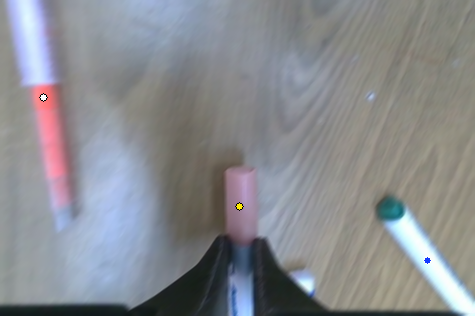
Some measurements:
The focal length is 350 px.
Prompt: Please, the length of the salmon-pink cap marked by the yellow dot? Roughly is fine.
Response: around 0.03 m

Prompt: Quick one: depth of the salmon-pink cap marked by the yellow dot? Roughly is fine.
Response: around 0.14 m

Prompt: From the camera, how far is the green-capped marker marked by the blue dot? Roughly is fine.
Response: around 0.18 m

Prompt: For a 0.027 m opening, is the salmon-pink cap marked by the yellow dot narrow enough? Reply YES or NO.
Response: YES

